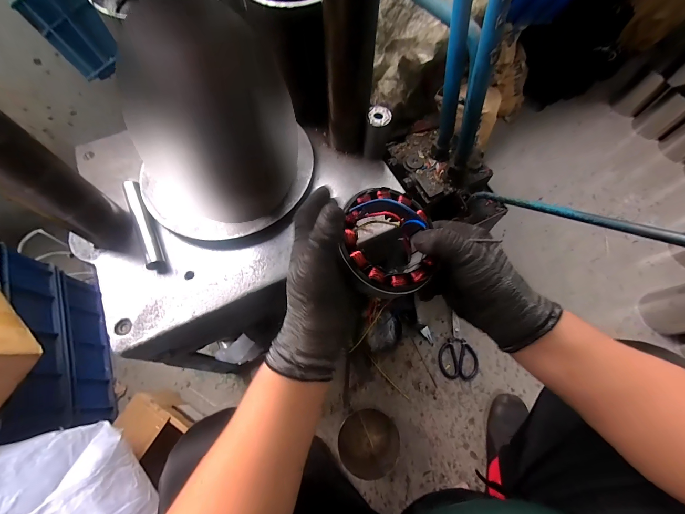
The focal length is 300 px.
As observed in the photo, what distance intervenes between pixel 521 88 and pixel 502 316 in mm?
1150

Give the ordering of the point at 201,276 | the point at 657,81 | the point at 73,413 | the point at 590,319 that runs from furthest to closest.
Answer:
the point at 657,81 → the point at 590,319 → the point at 73,413 → the point at 201,276

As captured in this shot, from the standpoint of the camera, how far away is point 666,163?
105.7 cm

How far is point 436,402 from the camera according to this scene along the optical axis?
2.476 ft

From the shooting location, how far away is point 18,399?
21.06 inches

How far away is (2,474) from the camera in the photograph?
0.452 meters

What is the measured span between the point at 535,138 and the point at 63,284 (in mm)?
1632

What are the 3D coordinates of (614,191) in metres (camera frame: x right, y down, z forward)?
(0.931, -0.224, 1.029)

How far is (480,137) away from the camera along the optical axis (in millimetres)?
970

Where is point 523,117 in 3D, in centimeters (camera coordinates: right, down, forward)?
(71.4, -54.7, 118.3)

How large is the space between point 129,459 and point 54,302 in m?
0.419

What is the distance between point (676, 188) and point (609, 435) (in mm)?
1192

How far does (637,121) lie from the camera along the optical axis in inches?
44.13

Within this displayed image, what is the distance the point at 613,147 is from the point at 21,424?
172.4 centimetres

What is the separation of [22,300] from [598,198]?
5.294ft

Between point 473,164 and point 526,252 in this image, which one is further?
point 526,252

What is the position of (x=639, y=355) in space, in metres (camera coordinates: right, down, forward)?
(0.278, 0.092, 0.281)

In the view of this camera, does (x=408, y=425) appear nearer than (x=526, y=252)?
Yes

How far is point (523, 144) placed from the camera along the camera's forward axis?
1.219 meters

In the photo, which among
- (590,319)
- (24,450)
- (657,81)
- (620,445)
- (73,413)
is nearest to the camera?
(620,445)

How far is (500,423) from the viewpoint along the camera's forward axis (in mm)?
689

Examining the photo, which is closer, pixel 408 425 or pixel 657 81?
pixel 408 425

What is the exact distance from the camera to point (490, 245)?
29.8 centimetres
